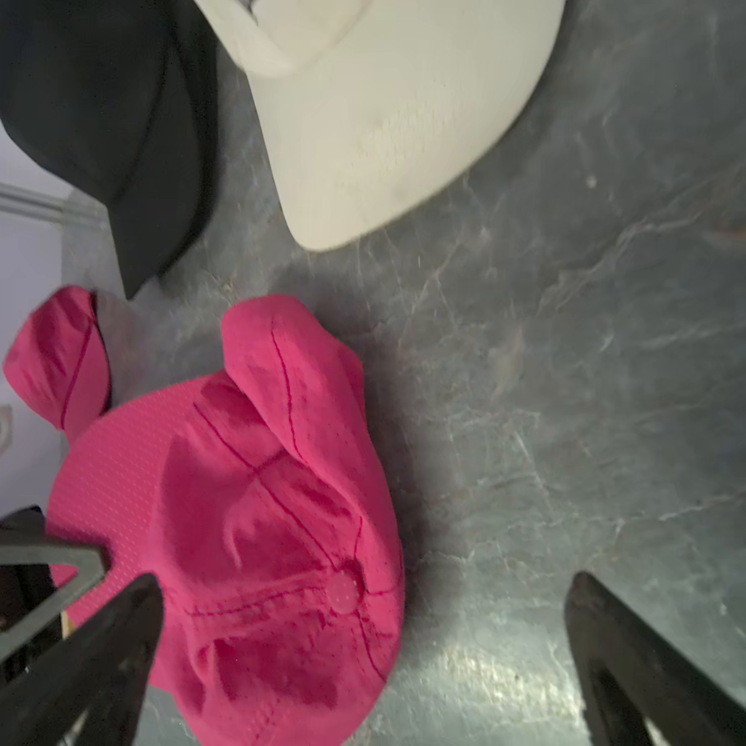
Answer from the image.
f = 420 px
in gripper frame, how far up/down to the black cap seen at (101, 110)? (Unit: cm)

up 10.5 centimeters

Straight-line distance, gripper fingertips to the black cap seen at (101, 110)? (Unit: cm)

roughly 34.1 centimeters

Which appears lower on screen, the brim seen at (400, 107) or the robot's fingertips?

the robot's fingertips

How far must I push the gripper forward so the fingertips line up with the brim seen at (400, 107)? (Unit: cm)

roughly 12.6 centimeters

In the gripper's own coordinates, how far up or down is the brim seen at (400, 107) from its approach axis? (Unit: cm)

up 9.8 centimeters

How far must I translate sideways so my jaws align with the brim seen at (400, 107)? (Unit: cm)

right 1.4 centimeters

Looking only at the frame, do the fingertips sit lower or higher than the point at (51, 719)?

higher

